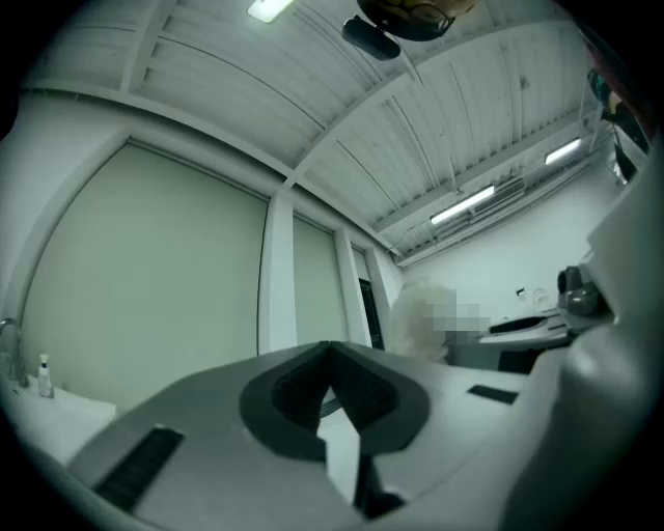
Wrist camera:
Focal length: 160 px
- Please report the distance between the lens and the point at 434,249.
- 3.01m
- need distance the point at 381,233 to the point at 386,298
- 1.09m
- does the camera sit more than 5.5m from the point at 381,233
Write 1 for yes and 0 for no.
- 0
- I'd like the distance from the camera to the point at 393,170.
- 1.72m
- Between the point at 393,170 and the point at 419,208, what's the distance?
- 0.75m
